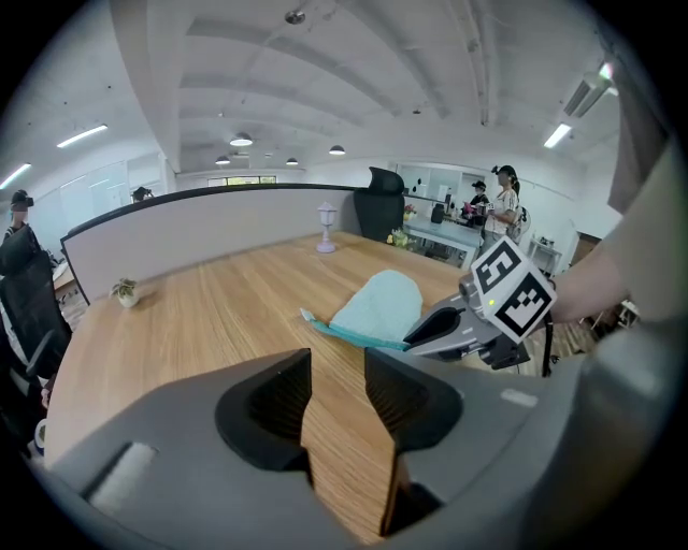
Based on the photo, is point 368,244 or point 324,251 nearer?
point 324,251

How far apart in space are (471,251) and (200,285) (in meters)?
1.545

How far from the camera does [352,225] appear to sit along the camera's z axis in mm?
1083

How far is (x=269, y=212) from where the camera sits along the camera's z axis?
0.658 meters

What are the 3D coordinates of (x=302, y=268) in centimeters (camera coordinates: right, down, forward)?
(-11.9, -1.3, 51.1)

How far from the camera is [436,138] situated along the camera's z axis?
3.584 metres

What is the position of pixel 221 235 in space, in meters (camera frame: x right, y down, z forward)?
(-0.461, -0.143, 0.545)

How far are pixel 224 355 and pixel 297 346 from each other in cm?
12.6

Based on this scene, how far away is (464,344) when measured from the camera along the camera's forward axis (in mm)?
148

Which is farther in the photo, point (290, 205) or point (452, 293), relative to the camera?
point (290, 205)

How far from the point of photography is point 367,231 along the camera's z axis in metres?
1.006

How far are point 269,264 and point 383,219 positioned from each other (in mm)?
855

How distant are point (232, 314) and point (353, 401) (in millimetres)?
286

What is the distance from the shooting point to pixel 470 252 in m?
1.024

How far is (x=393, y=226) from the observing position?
1.158 m

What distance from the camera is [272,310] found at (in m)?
0.325

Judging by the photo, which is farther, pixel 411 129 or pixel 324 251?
pixel 411 129

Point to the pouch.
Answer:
(375,307)
